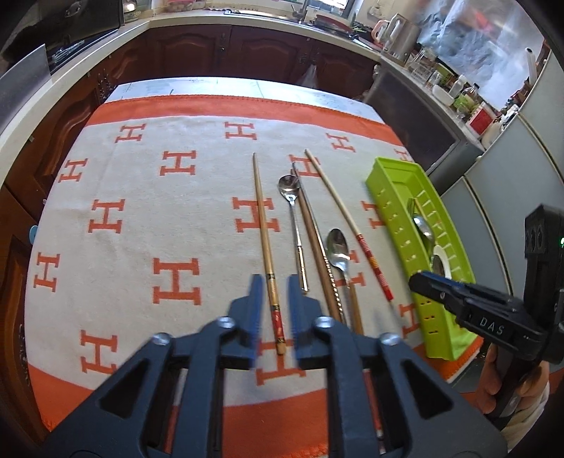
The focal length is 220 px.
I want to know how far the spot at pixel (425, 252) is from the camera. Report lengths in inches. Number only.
8.2

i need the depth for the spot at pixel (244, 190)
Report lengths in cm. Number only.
24.9

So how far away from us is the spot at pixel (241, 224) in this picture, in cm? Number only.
22.6

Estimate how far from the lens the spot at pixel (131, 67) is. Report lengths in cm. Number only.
48.7

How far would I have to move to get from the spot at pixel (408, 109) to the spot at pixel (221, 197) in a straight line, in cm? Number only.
90.1

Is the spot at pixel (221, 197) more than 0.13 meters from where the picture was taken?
Yes.

